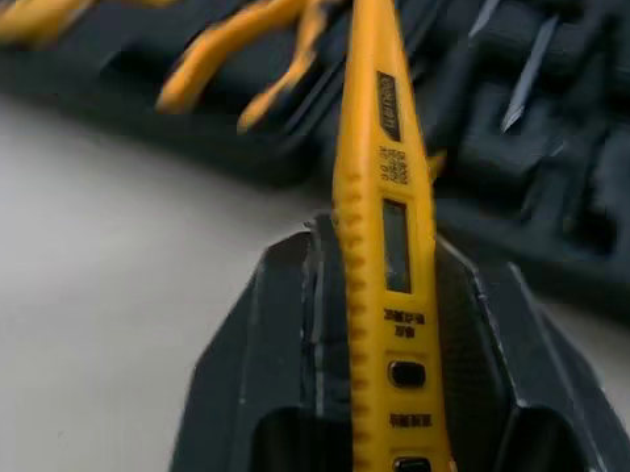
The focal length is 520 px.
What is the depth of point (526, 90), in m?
0.21
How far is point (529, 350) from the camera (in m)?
0.06
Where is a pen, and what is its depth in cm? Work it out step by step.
Pixel: (379, 255)
Edges: (341, 252), (436, 246)
Size in the image = √((436 − 341)² + (252 − 246)²) = 95 px
Actual size ≈ 1.6 cm
Depth = focal length × actual size / size in the image = 520 × 1.6 / 95 = 8.8 cm
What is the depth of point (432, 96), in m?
0.21
